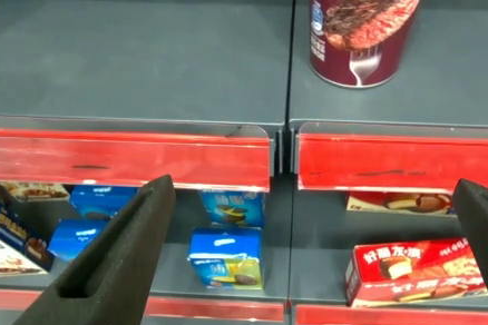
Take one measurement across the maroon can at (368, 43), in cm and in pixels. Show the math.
Physical size ≈ 5.9 cm
Opposite edges: (310, 43), (404, 43)
Size in the image = 404 − 310 = 94 px
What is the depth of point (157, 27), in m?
0.322
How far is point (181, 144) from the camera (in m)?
0.237
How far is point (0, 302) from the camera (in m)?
0.577
